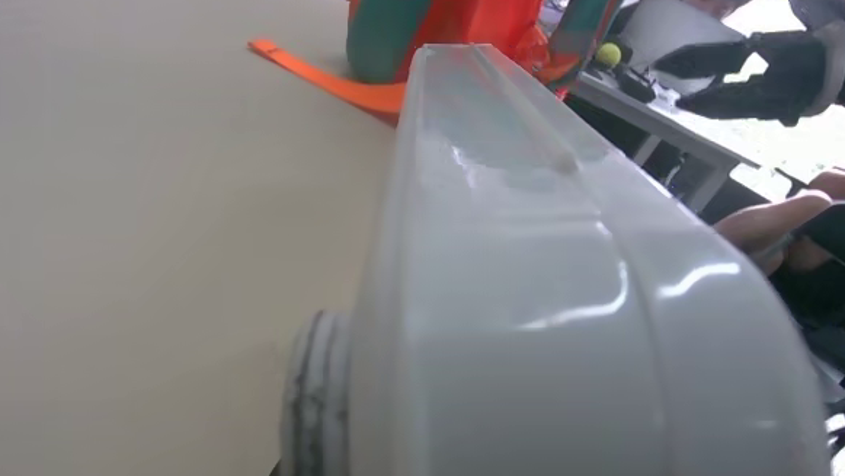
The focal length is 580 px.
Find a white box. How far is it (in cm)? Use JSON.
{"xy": [562, 393], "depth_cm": 5.1}
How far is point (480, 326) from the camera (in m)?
0.054
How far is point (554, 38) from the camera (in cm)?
42.1
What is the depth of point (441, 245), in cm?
6.3
